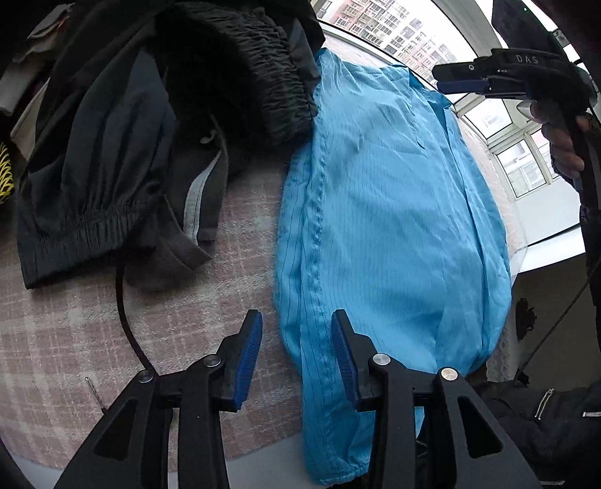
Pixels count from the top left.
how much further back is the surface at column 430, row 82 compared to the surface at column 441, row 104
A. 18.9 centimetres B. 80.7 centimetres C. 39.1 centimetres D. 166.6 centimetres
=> A
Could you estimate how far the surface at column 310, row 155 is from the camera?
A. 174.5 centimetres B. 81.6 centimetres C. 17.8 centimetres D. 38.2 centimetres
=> C
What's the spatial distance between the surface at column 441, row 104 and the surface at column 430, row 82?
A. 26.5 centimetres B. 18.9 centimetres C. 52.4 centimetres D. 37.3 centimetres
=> D
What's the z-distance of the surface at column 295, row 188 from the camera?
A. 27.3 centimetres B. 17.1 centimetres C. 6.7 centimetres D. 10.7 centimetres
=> B
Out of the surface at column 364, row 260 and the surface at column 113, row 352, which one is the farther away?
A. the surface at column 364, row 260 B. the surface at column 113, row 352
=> A
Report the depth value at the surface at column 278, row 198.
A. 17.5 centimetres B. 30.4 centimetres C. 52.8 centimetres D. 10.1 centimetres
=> A
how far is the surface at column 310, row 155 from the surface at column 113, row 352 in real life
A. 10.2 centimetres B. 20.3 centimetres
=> B
